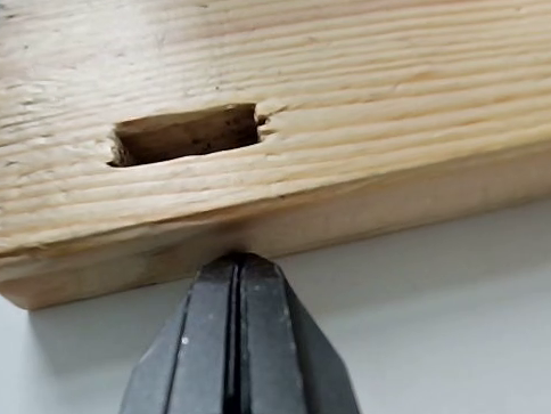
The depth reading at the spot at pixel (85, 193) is 0.079 m.
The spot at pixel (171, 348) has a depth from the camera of 0.061 m.
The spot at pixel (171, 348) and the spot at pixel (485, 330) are 0.086 m apart.
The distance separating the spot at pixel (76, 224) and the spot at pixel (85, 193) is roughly 0.008 m.
